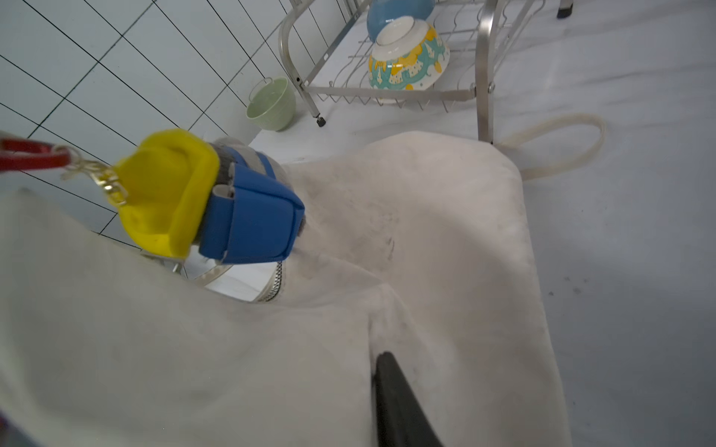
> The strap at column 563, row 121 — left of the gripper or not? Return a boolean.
false
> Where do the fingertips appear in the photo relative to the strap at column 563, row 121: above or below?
below
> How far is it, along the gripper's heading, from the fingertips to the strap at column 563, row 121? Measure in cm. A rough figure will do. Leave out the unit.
24
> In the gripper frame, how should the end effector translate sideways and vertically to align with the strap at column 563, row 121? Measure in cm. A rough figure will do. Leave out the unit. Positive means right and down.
[24, -6]
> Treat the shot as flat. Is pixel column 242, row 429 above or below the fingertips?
below
